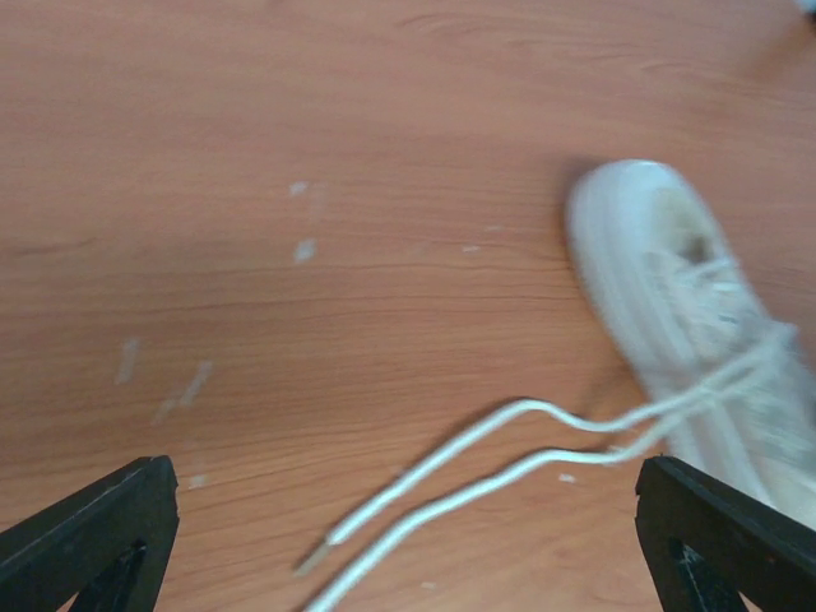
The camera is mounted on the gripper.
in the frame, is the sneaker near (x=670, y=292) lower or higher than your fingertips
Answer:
higher
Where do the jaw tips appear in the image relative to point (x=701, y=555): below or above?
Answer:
above
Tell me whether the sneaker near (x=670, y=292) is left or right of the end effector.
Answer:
right
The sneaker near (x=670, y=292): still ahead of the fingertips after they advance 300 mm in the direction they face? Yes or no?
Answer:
no
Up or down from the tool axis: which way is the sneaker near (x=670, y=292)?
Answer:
down
